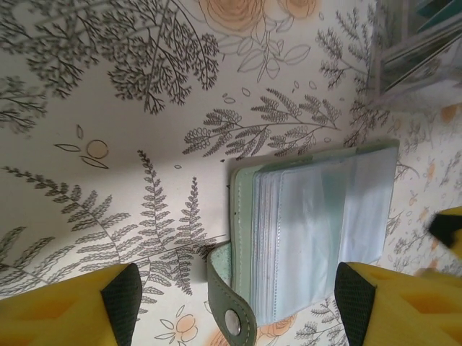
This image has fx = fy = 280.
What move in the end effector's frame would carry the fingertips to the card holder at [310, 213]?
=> Shift 0.045 m to the right, 0.025 m down and 0.075 m forward.
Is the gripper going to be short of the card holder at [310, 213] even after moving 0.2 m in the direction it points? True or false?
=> False
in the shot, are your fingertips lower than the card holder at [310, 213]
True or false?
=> True.
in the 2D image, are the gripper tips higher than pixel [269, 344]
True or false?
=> True.
